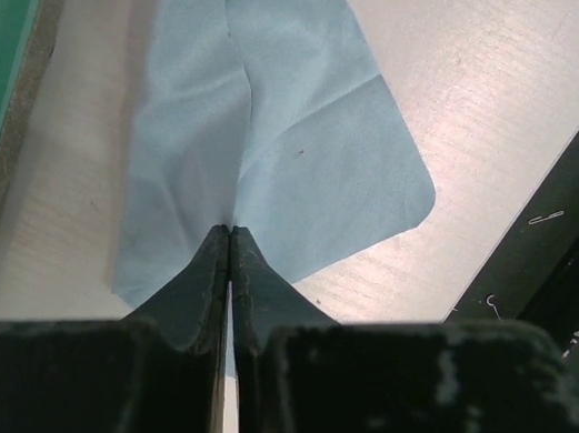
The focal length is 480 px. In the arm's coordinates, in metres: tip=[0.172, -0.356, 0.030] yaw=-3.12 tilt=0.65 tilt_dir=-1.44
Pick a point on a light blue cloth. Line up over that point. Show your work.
Light blue cloth: pixel (276, 152)
Going straight down, the gripper lands at: (235, 217)
Offset right in the image ≈ 0.015 m
Offset up in the image ≈ 0.024 m
Image right, in the arm's axes = (cos(yaw), sin(yaw)) = (cos(-3.12), sin(-3.12)) = (-1.000, -0.022)
Image up, in the arm's axes = (-sin(yaw), cos(yaw)) = (0.022, -1.000)
Move = offset right * image right + offset up * image up = 0.015 * (-1.000, -0.022) + 0.024 * (0.022, -1.000) = (-0.014, -0.024) m
New position = tip + move = (0.172, -0.356) + (-0.014, -0.024) = (0.158, -0.380) m
Distance to move = sqrt((-0.014)^2 + (-0.024)^2) = 0.028 m
Lined up before the move (within 0.02 m)? 0.028 >= 0.02, so no
